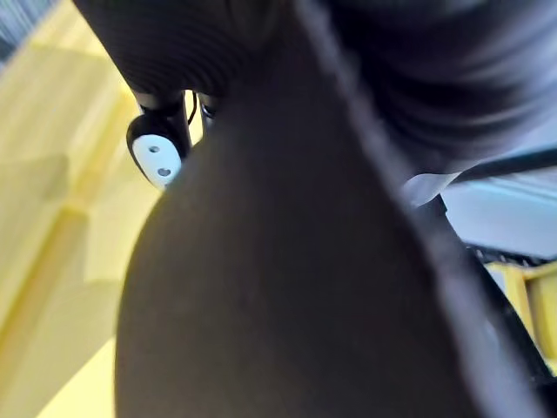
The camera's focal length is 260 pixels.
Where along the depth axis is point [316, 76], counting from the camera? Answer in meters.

About 0.065 meters

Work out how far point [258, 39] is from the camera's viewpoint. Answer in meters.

About 0.071 meters

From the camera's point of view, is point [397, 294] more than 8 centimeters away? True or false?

False

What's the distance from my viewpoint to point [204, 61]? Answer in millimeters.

About 77 millimeters

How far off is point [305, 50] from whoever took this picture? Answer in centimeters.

About 6.6 centimeters

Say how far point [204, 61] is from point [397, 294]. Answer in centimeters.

About 8.0 centimeters

